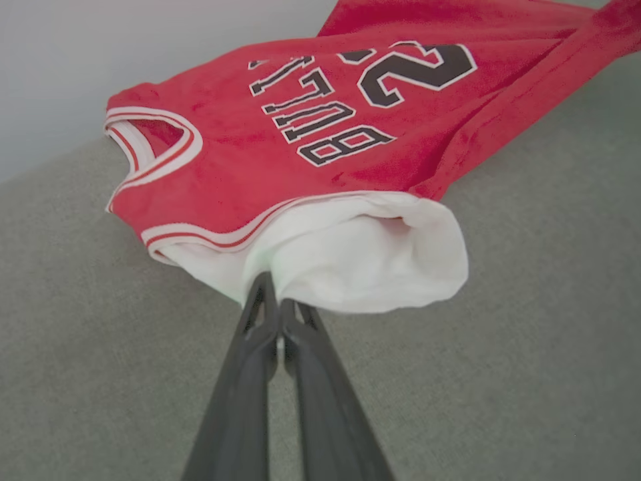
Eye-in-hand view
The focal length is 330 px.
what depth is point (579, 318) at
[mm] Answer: 238 mm
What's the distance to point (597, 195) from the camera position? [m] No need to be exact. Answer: 0.28 m
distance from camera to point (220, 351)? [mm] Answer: 210 mm
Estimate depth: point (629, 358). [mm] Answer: 233 mm
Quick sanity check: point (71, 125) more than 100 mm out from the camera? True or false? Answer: True
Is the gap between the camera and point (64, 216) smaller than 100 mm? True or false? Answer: False
